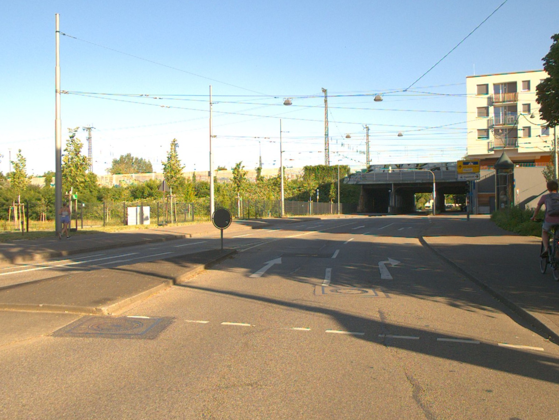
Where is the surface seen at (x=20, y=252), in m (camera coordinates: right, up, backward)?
(-10.08, -1.57, -23.32)

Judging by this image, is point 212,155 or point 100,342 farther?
point 212,155

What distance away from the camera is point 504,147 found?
78125mm

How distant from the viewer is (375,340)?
7.07 m

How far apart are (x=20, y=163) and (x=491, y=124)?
57.9 meters

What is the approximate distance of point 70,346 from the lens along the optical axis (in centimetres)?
656

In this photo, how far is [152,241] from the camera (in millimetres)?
30141

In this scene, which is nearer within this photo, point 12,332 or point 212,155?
point 12,332

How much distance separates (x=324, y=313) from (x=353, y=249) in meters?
13.7

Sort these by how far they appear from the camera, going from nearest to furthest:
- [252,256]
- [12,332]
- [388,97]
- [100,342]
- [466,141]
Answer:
1. [100,342]
2. [12,332]
3. [252,256]
4. [388,97]
5. [466,141]

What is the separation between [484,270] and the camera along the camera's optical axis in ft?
45.2

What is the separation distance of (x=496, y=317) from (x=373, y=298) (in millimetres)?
2247

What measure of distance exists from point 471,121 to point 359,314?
75711 mm

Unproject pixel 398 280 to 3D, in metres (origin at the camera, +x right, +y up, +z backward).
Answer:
(2.54, -1.43, -12.75)

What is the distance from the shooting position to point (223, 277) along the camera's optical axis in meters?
13.2

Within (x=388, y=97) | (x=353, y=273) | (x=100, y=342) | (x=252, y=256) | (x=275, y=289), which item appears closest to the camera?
(x=100, y=342)

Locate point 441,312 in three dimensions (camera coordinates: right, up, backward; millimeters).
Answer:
(2395, -1450, -8845)

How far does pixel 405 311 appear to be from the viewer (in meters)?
8.88

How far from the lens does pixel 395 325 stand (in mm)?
7874

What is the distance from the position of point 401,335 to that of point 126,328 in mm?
3413

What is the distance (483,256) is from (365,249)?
5.42 metres

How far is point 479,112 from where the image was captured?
259 feet

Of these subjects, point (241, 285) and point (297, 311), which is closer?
point (297, 311)
